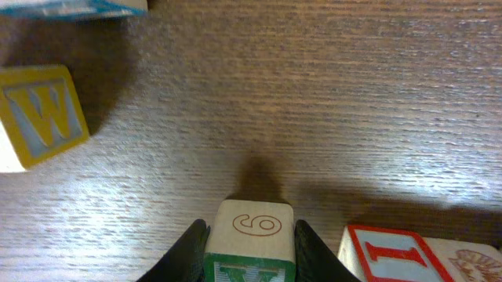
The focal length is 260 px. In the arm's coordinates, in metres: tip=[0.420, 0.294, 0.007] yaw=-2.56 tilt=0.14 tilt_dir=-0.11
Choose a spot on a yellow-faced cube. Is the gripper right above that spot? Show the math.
Yellow-faced cube: pixel (42, 121)
Going straight down, the gripper lands at: (248, 233)
Gap right in the image ≈ -0.067 m
Gap up in the image ≈ 0.042 m
Image right, in the arm's axes = (cos(yaw), sin(yaw)) = (cos(-2.56), sin(-2.56)) = (-0.836, -0.549)
Image up, in the arm's axes = (-sin(yaw), cos(yaw)) = (0.549, -0.836)
Move = gap right × image right + gap up × image up = -0.067 × (-0.836, -0.549) + 0.042 × (0.549, -0.836) = (0.079, 0.002) m
Goal = tip + move = (0.420, 0.294) + (0.079, 0.002) = (0.499, 0.296) m
Length of the move = √(0.079² + 0.002²) = 0.079 m
Lined up (within 0.02 m)? 0.079 ≥ 0.02, so no
